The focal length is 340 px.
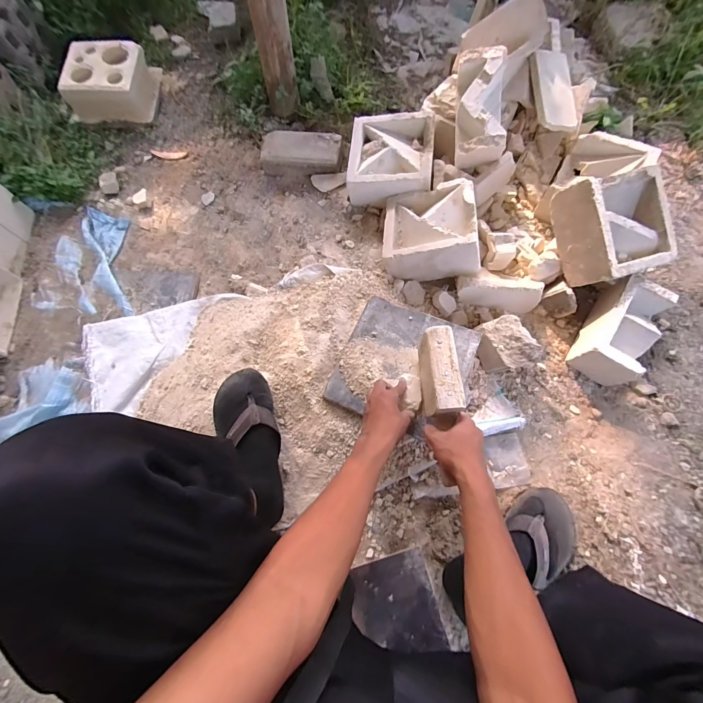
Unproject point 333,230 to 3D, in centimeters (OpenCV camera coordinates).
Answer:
(-4.7, -31.3, 86.8)

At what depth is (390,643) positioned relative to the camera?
47.6 centimetres

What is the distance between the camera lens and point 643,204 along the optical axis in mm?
711

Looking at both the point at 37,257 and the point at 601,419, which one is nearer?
the point at 601,419

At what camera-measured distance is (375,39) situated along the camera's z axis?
112.4cm

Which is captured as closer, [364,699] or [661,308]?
[364,699]

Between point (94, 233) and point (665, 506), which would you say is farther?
point (94, 233)

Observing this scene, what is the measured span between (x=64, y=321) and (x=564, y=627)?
3.550 feet

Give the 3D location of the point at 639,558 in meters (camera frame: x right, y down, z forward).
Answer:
(0.509, 0.366, 0.595)

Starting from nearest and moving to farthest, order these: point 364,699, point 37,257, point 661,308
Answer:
point 364,699, point 661,308, point 37,257

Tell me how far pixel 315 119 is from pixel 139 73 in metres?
0.58

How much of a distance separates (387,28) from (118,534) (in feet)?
5.14

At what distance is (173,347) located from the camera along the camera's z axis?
0.76m

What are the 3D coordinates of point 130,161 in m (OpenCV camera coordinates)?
(-0.661, -0.567, 1.006)

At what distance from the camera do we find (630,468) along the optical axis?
25.64 inches

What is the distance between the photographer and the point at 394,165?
2.675 feet

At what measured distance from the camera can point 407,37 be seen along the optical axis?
3.745ft

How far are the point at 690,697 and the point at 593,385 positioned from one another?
555mm

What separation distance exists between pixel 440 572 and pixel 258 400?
1.504 feet

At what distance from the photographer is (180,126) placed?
105.8cm

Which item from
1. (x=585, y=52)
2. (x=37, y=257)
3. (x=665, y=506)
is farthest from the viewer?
(x=585, y=52)

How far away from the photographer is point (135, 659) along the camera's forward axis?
0.750 feet

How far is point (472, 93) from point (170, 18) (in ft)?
4.03
